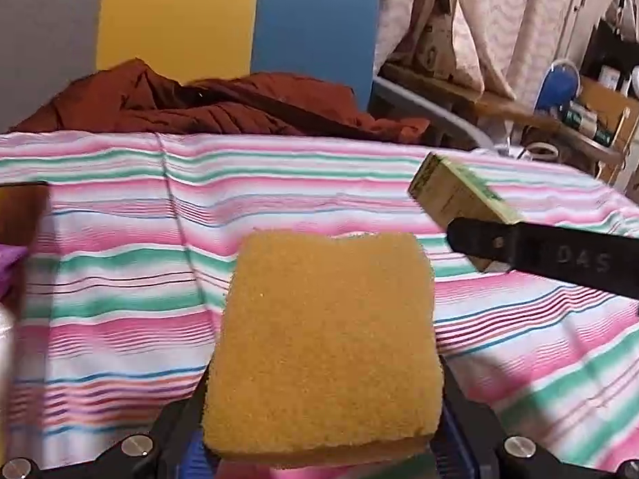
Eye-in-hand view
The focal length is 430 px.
In image terms, the vertical direction the box at <445, 187> must move to reach the yellow sponge is down.
the depth move for the box at <445, 187> to reach the yellow sponge, relative to the camera, is closer
Horizontally in the image, the box at <445, 187> is, relative to the yellow sponge, to the right.
